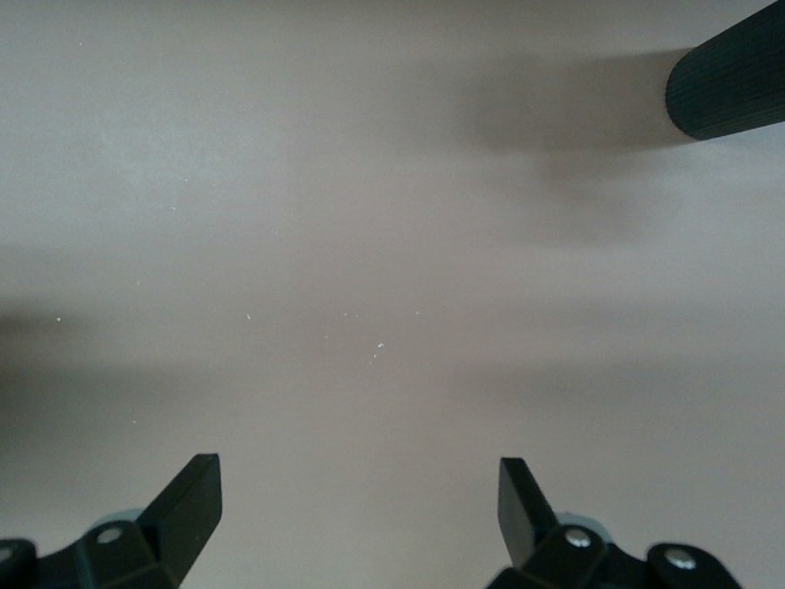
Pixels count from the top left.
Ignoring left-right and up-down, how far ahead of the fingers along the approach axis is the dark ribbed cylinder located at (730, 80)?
25.3 centimeters.
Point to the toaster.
I can't find the toaster in this picture.
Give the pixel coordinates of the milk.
I'd need a view that shows the milk, and this one doesn't.
